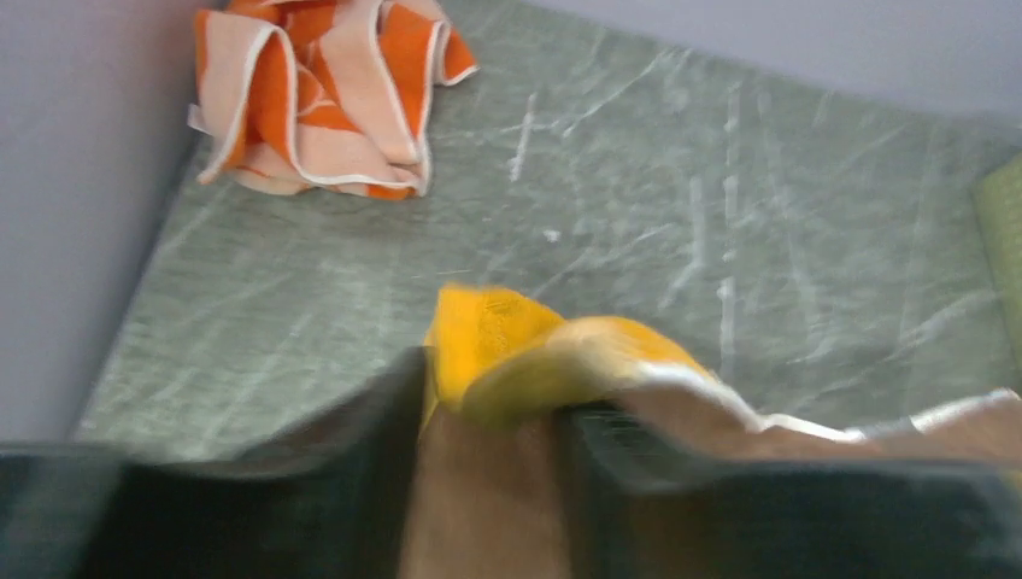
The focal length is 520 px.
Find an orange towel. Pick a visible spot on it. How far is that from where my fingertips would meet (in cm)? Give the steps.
Where the fingertips would meet: at (488, 354), depth: about 14.9 cm
Orange towel: at (321, 71), depth: about 44.6 cm
Forward = object depth - fingertip depth = 44.6 - 14.9 = 29.7 cm
Right of the fingertips: about -15.6 cm
Down from the fingertips: about -20.8 cm
Total distance = sqrt(forward^2 + right^2 + down^2) = sqrt(29.7^2 + (-15.6)^2 + (-20.8)^2) = 39.5 cm
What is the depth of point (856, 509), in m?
0.04
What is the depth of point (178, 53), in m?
0.41
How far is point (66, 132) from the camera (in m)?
0.32
